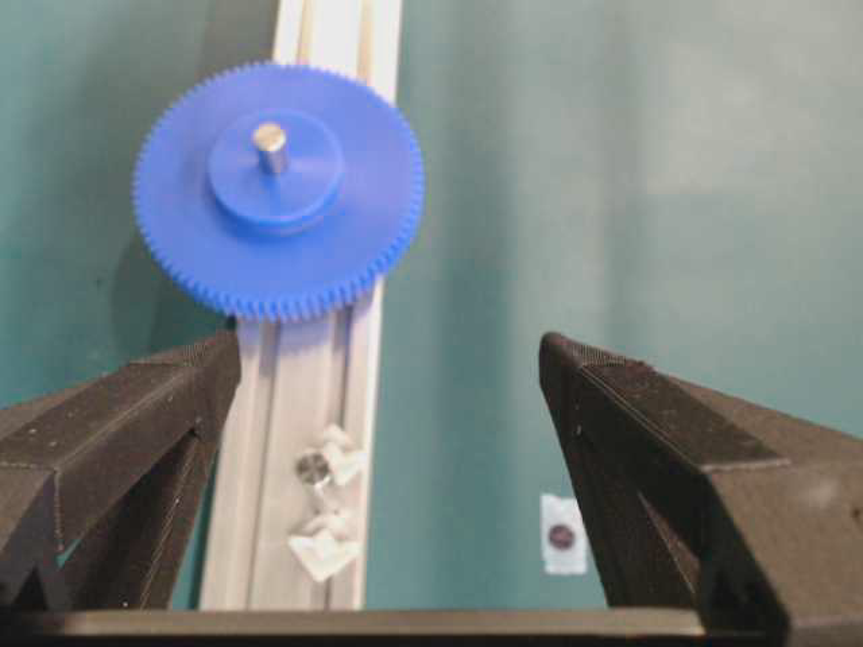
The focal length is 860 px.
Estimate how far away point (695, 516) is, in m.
0.100
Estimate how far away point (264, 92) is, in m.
0.382
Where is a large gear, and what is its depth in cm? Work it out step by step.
Location: (264, 245)
Edge pixels: (135, 178), (421, 205)
Apparent size = sqrt((421 - 135)**2 + (205 - 178)**2) = 287 px
Actual size ~ 12.4 cm
Depth = focal length * actual size / apparent size = 860 * 12.4 / 287 = 37.2 cm
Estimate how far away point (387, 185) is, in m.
0.366
